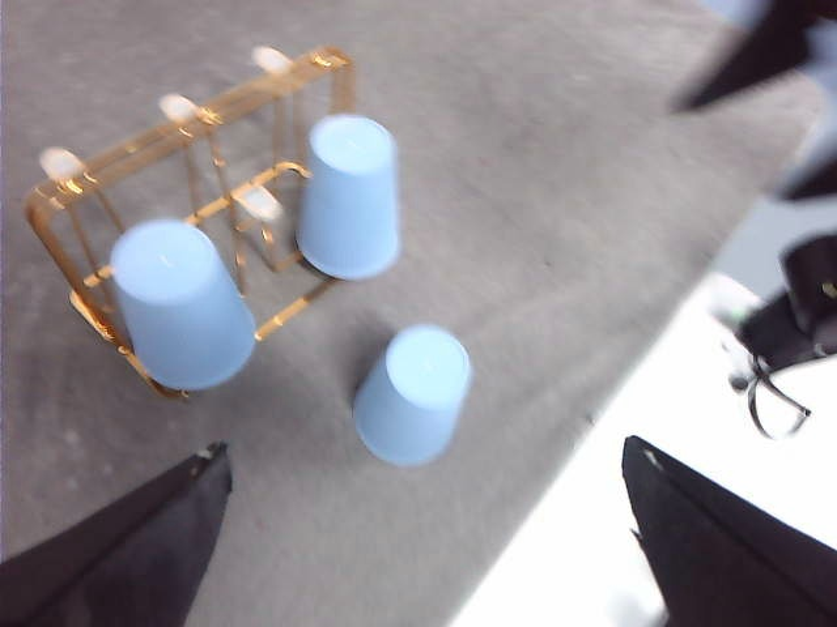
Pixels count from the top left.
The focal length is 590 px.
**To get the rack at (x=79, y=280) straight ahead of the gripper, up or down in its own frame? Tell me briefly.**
It's down in the gripper's frame.

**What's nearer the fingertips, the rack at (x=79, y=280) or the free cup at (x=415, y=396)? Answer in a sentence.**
The jaws are nearer to one of the rack at (x=79, y=280) and the free cup at (x=415, y=396), namely the free cup.

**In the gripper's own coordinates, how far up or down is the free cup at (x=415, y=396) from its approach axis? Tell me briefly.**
It's 10.4 cm down.

